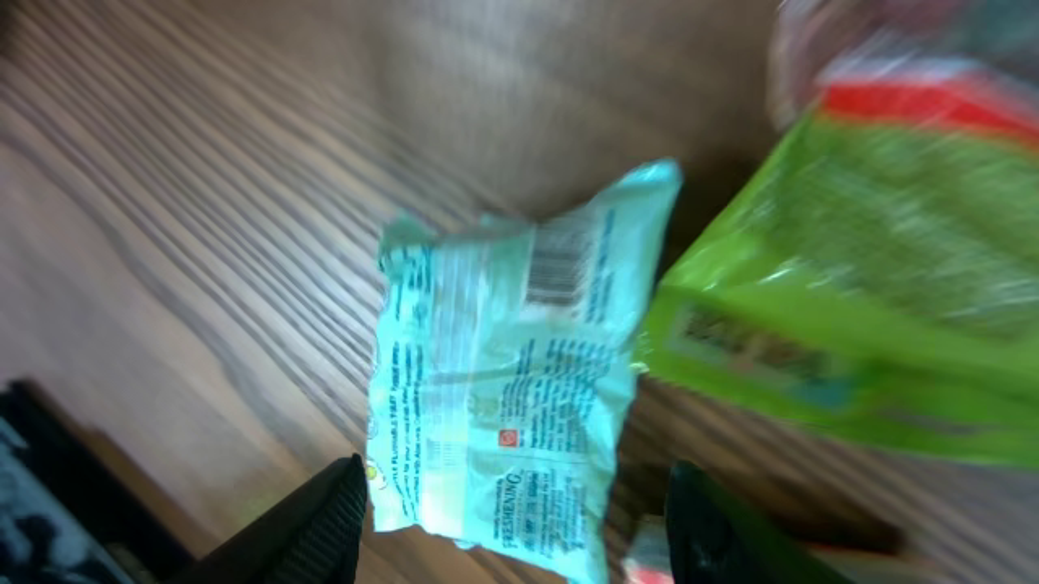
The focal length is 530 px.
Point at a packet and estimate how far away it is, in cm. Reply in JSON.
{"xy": [504, 388], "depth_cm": 14.0}
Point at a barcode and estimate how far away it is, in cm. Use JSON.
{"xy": [560, 257], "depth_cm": 12.5}
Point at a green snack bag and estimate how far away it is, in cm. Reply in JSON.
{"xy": [841, 317], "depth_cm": 11.7}
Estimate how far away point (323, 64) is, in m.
0.187
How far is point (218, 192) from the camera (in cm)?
21.6
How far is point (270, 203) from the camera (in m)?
0.206
